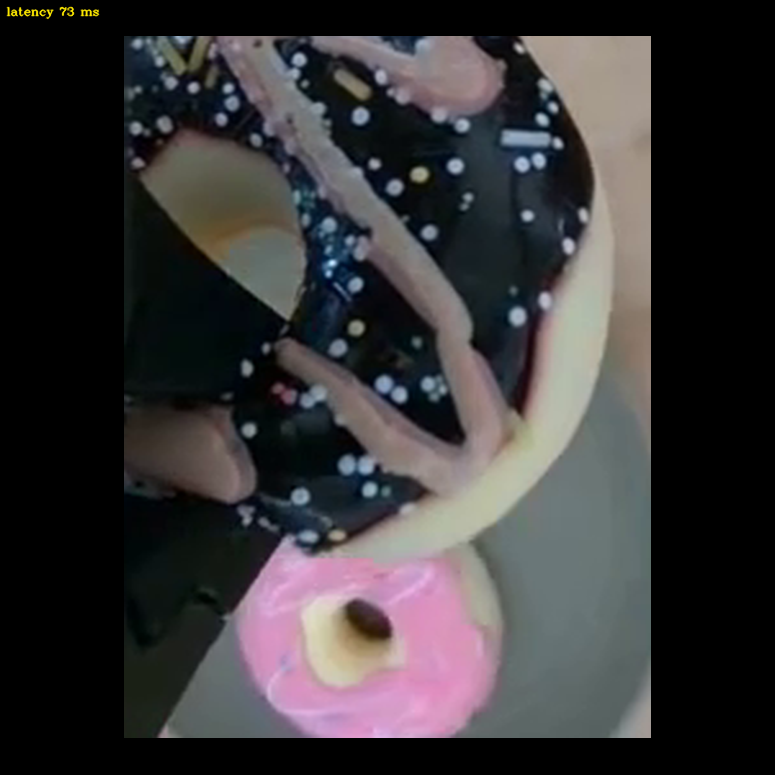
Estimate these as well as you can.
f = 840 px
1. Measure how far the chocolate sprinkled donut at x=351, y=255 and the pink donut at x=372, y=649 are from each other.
20.8 centimetres.
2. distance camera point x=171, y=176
9.7 centimetres.
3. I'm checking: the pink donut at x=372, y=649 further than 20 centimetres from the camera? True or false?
True.
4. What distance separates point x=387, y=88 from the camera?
8.8 centimetres.
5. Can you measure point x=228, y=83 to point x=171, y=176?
1.3 centimetres.
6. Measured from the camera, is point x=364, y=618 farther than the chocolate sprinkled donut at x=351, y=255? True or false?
True.
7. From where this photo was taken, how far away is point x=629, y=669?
26.7 centimetres.
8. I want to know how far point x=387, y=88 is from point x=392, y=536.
4.8 centimetres.
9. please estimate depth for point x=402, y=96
8.7 centimetres.
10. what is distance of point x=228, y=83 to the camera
9.2 centimetres.
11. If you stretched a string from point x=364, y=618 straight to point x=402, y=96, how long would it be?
21.5 centimetres.
